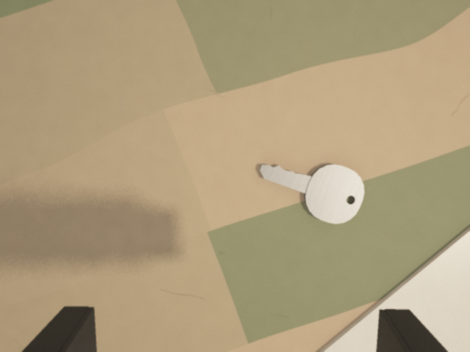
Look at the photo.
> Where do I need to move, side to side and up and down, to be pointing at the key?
Right 1.5 inches and up 0.8 inches.
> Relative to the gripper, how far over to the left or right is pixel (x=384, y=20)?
Right 2.5 inches.
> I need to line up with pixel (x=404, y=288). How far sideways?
Right 3.0 inches.
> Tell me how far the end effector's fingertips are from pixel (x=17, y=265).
Approximately 4.6 inches.
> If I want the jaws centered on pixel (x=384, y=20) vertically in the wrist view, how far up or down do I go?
Up 3.6 inches.
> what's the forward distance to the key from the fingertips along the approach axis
Approximately 3.3 inches.
